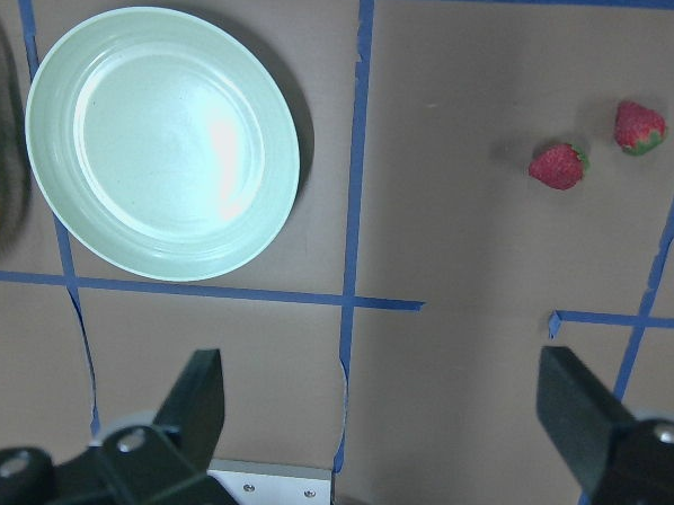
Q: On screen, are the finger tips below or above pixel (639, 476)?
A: Above
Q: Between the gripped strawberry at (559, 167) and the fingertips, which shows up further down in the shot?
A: The fingertips
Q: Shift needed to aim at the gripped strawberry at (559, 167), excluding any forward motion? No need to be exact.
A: Right: 13 cm, then up: 4 cm
